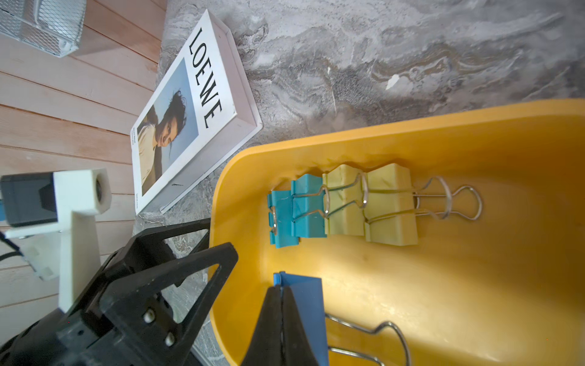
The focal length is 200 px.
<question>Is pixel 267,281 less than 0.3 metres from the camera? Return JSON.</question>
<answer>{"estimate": true}</answer>
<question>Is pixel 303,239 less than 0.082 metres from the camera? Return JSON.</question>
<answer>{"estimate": false}</answer>
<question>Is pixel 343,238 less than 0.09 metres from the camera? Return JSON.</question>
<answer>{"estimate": false}</answer>
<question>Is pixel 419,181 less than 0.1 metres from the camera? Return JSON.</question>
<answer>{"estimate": false}</answer>
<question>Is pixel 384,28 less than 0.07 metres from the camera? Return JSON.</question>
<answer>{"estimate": false}</answer>
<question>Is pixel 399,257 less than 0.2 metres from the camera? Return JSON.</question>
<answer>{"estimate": true}</answer>
